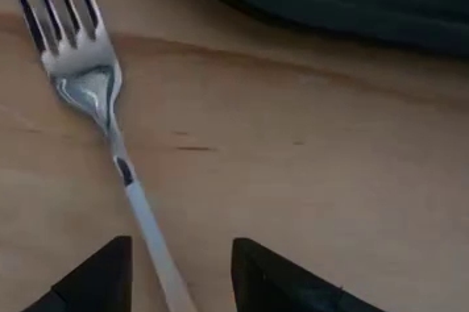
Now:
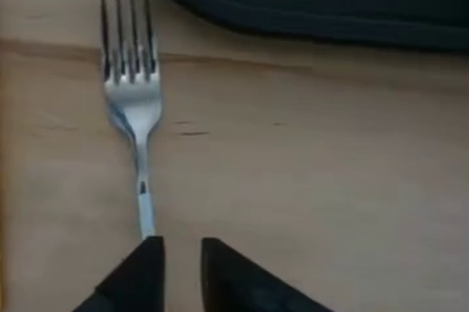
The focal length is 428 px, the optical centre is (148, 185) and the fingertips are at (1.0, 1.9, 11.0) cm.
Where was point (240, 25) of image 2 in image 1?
[270, 14]
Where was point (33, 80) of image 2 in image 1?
out of view
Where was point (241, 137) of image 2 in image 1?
[255, 156]
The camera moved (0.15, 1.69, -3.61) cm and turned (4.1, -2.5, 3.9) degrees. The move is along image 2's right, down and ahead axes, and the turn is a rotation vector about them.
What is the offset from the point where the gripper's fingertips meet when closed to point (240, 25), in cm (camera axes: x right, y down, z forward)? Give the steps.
Match in image 1: (270, 14)
Lens distortion: small
With the camera's turn undone = (270, 14) rotated by (-4.1, 2.5, -3.9) degrees = (276, 38)
Parallax in x = 276 - 240 = 36 px
Pixels from centre = 276 - 148 = 128 px
Depth = (focal length * move right - pixels from centre * move ahead) / parallax = (428 * 0.15 - 128 * (-3.61)) / 36 = (64.2 - (-462.08)) / 36 = 526.28 / 36 = 14.6 cm
Right of the camera = (x - centre x) * depth / focal length = (240 - 148) * 14.6 / 428 = 3.1 cm
Down from the camera = (y - centre y) * depth / focal length = (25 - 185) * 14.6 / 428 = -5.5 cm
Offset = (right, down, depth) - fingertips = (3.1, -5.5, 14.6) - (1.0, 1.9, 11.0) = (2.1, -7.4, 3.6) cm
Between the fingers? no
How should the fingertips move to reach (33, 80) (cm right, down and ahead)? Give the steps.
Match in image 1: out of view, so can't triangulate
Depth by eye: about 16.2 cm
Right of the camera = (x - centre x) * depth / focal length = (33 - 148) * 16.2 / 428 = -4.4 cm
Down from the camera = (y - centre y) * depth / focal length = (80 - 185) * 16.2 / 428 = -4.0 cm
Offset = (right, down, depth) - fingertips = (-4.4, -4.0, 16.2) - (1.0, 1.9, 11.0) = (-5.4, -5.9, 5.2) cm
Between the fingers? no
